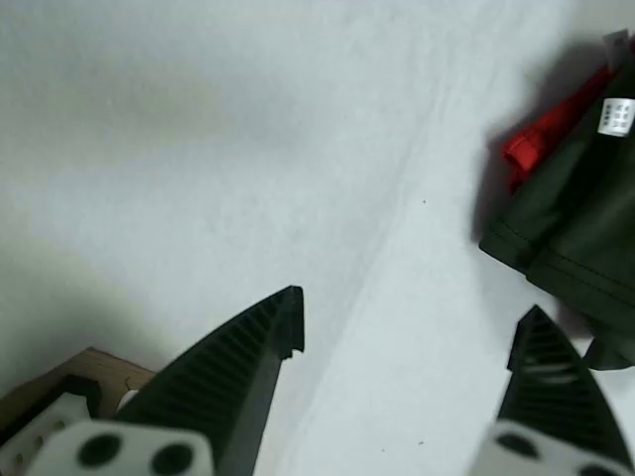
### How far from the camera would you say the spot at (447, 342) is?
I'd estimate 23.2 centimetres.

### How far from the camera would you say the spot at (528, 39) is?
I'd estimate 21.2 centimetres.

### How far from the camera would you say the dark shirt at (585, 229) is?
I'd estimate 19.3 centimetres.

